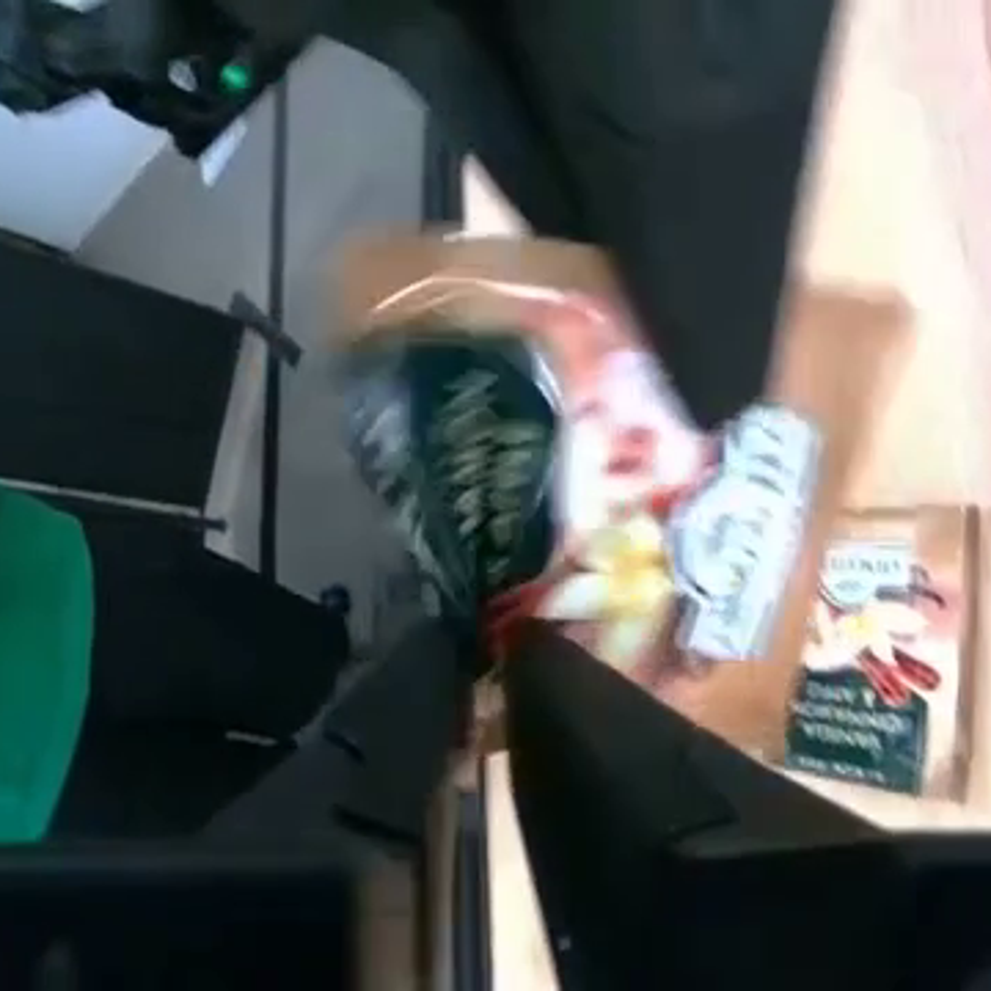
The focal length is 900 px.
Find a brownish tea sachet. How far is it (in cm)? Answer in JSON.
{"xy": [879, 700], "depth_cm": 23.9}
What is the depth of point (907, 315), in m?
0.256
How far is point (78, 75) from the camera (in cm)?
57.1
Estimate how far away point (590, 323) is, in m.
0.103
